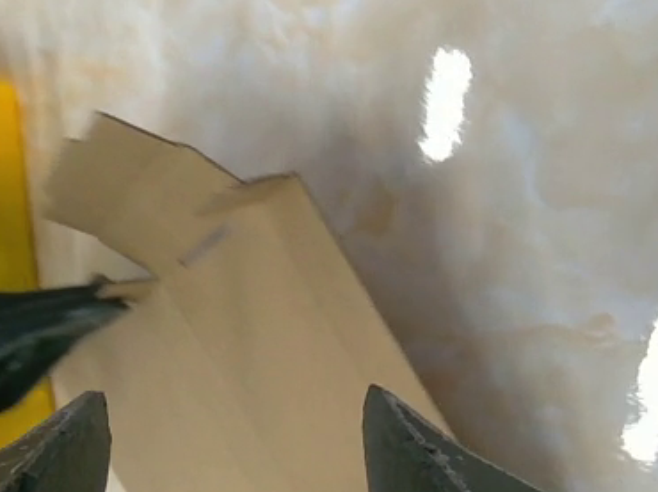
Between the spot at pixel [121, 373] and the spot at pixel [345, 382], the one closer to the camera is the spot at pixel [345, 382].
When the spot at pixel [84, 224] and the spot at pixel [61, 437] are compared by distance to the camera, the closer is the spot at pixel [61, 437].
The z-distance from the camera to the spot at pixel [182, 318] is 27.3 centimeters.
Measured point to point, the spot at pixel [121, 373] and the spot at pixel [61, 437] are 22.9 centimeters apart.
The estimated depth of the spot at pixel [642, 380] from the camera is 18.8 centimeters.
